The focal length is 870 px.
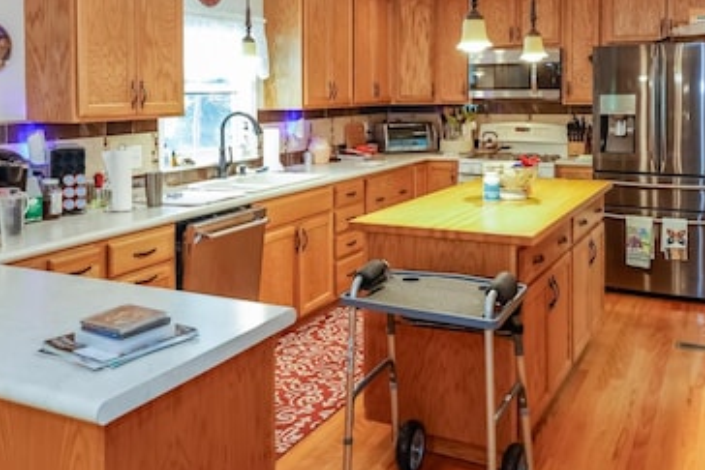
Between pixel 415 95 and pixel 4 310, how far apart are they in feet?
16.8

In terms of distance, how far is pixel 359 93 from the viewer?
6270mm

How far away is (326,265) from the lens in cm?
525

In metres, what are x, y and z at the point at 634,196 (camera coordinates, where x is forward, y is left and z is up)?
(5.82, -1.84, 0.26)

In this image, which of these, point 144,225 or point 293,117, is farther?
point 293,117

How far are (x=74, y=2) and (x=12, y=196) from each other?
35.7 inches

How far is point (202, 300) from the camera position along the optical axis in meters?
2.15

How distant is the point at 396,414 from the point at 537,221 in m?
0.90

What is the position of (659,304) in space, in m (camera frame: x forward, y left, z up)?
(5.73, -1.97, -0.45)

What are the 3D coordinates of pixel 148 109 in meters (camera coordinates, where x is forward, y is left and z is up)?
(4.01, 0.96, 0.59)

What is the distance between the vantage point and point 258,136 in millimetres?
5518

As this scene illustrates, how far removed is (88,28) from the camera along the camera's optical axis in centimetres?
358

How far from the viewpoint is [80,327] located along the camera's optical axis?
6.08 ft

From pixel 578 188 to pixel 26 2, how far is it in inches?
107

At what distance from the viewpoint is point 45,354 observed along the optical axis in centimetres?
170

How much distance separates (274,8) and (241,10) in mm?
284

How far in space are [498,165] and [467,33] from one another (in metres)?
0.80

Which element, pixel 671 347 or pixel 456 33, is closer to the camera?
pixel 671 347

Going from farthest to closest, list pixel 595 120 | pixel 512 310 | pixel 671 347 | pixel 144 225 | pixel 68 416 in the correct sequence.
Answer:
pixel 595 120, pixel 671 347, pixel 144 225, pixel 512 310, pixel 68 416

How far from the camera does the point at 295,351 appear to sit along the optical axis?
4.53 m

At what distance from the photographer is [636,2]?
6118 mm

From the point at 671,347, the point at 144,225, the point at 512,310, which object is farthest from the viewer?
the point at 671,347
